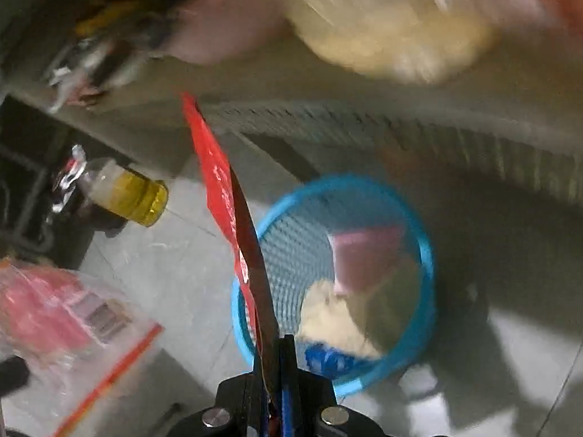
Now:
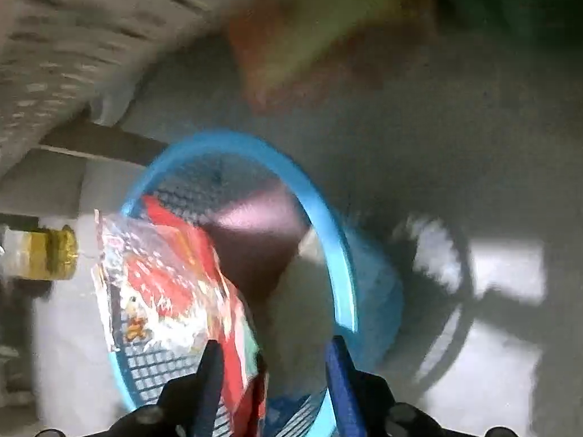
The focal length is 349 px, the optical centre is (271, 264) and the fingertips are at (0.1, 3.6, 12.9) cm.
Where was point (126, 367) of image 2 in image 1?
[244, 320]
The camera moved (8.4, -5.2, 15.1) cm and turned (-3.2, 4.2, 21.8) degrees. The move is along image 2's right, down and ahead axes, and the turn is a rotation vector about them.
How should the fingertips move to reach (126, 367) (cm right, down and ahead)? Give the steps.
In image 1: (244, 320)
Lens distortion: too large to triangulate
Depth ≈ 29.5 cm
Right of the camera ≈ -13.4 cm
Down from the camera ≈ 9.6 cm
From the fingertips = (right, down, depth) - fingertips = (-13.4, 9.6, 29.5) - (0.1, 3.6, 12.9) = (-13.5, 6.0, 16.6) cm
Is that point where the fingertips would close? no
